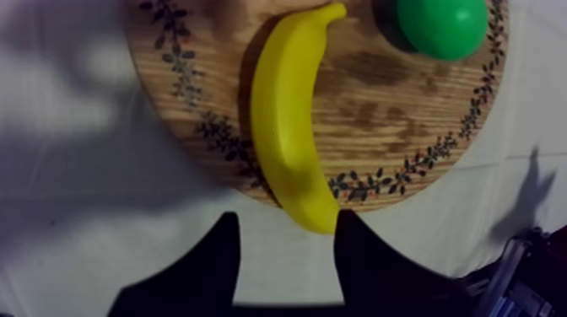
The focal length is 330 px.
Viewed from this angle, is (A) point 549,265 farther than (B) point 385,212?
Yes

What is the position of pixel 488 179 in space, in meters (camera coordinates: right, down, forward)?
(0.230, 0.021, 0.314)

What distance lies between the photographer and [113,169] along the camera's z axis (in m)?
0.20

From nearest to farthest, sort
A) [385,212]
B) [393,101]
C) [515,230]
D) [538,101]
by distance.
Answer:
[393,101] < [385,212] < [538,101] < [515,230]

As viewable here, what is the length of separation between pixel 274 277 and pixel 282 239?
0.124 feet

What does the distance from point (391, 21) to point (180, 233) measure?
0.727ft

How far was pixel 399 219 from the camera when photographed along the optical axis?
285 mm

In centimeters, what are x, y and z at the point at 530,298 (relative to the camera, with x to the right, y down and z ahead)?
(35.7, 20.0, 33.9)

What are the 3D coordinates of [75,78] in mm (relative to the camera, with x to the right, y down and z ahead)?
(-134, -53, 175)

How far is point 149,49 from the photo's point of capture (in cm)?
17.7

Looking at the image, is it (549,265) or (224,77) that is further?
(549,265)

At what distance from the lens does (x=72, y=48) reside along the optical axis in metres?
0.17

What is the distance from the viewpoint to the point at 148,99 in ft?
0.62

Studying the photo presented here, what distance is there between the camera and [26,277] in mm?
195

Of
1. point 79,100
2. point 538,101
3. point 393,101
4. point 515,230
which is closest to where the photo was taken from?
point 79,100

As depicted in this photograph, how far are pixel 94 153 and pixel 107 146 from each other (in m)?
0.01

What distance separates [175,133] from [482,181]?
312 millimetres

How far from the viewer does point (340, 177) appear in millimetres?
238

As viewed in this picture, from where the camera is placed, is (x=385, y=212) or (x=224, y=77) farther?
(x=385, y=212)

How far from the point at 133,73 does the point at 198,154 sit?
68mm

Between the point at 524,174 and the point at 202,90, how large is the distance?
0.40m

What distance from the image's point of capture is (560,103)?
1.113 feet

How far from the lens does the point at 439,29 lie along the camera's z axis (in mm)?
179
